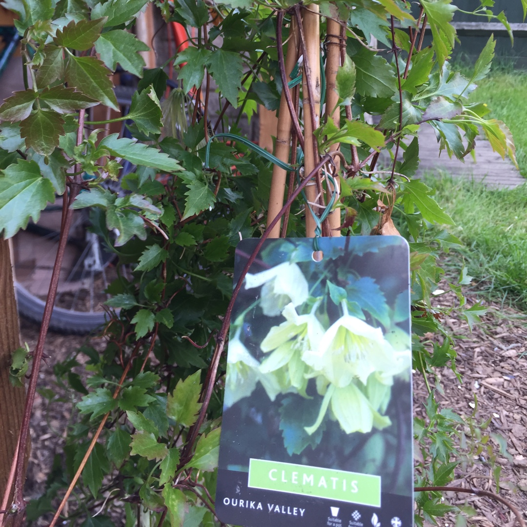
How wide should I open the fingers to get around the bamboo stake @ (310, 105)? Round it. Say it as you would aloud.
one centimetre
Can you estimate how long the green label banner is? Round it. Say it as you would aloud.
eight centimetres
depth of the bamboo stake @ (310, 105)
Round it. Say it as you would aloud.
thirty-eight centimetres
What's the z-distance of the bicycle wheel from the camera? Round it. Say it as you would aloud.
one hundred fifty-four centimetres
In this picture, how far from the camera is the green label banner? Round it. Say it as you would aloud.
thirty-six centimetres
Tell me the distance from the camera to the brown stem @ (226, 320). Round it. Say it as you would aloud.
thirty-nine centimetres
